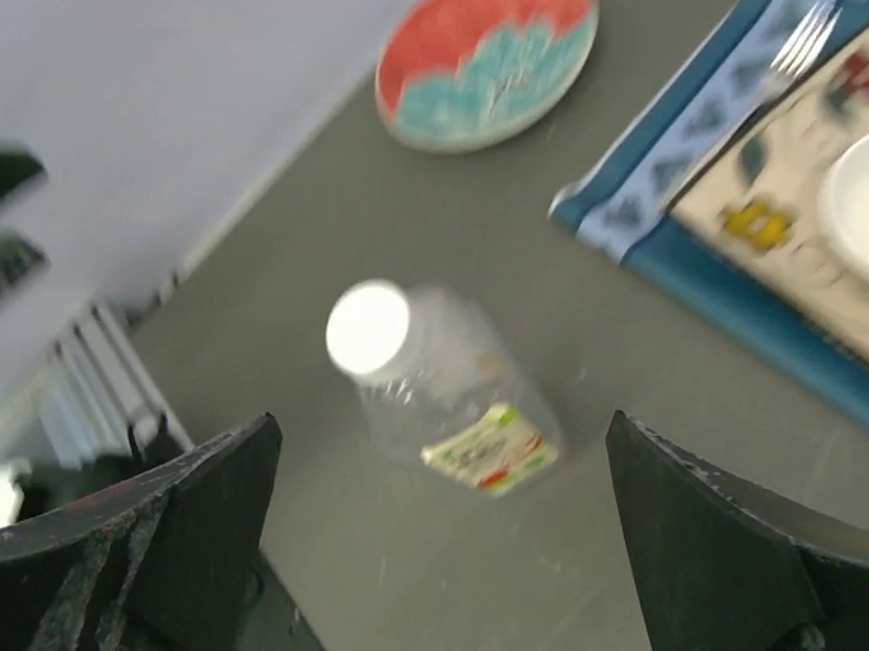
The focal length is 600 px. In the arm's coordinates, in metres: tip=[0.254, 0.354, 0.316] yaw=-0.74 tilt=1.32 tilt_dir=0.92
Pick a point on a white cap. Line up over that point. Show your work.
White cap: pixel (370, 335)
Spot straight below the gripper: (599, 549)
Gap right in the picture ≈ -0.057 m
Gap up in the picture ≈ 0.063 m
Picture right, in the arm's axes = (cos(yaw), sin(yaw)) = (cos(-0.74), sin(-0.74)) = (0.738, -0.674)
Picture up, in the arm's axes = (-sin(yaw), cos(yaw)) = (0.674, 0.738)
Move = gap right · picture right + gap up · picture up = -0.057 · (0.738, -0.674) + 0.063 · (0.674, 0.738) = (0.000, 0.085) m
Goal = tip + move = (0.254, 0.354) + (0.000, 0.085) = (0.254, 0.439) m
Distance to move = √(0.000² + 0.085²) = 0.085 m
Lined up to begin with (within 0.02 m)? 0.085 ≥ 0.02, so no
